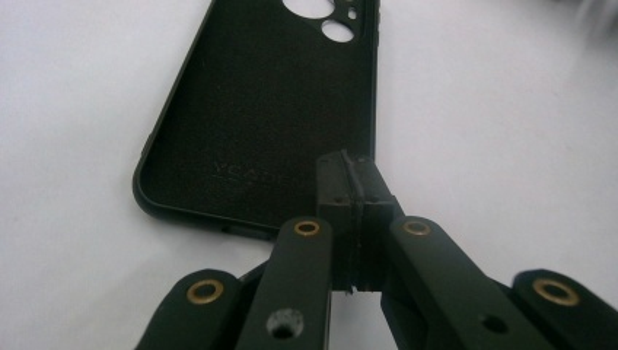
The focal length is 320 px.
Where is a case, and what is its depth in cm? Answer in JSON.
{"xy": [270, 110], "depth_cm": 12.3}
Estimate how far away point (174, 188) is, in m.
0.105
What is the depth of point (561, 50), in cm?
20.4
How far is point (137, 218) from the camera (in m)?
0.102
